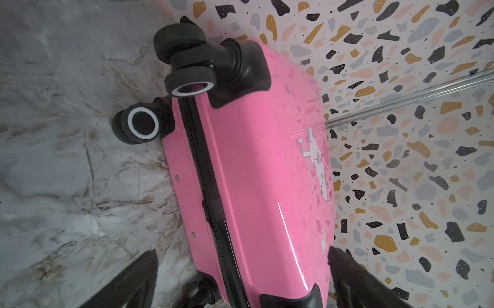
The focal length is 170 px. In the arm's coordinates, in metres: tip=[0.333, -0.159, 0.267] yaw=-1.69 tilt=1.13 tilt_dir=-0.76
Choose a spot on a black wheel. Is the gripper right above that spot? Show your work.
Black wheel: pixel (177, 37)
Where the gripper would land: (103, 238)
Error right in the picture ≈ -0.031 m (measured parallel to the ground, though from here the point appears right of the landing spot)
Error up in the picture ≈ 0.169 m
Picture right, in the arm's axes = (cos(yaw), sin(yaw)) = (cos(-1.69), sin(-1.69)) = (-0.119, -0.993)
Picture up, in the arm's axes = (-sin(yaw), cos(yaw)) = (0.993, -0.119)
Move = error right × picture right + error up × picture up = -0.031 × (-0.119, -0.993) + 0.169 × (0.993, -0.119) = (0.172, 0.011) m
Goal = tip + move = (0.333, -0.159) + (0.172, 0.011) = (0.505, -0.148) m
Length of the move = √(0.172² + 0.011²) = 0.172 m
Lined up (within 0.02 m)? 0.172 ≥ 0.02, so no
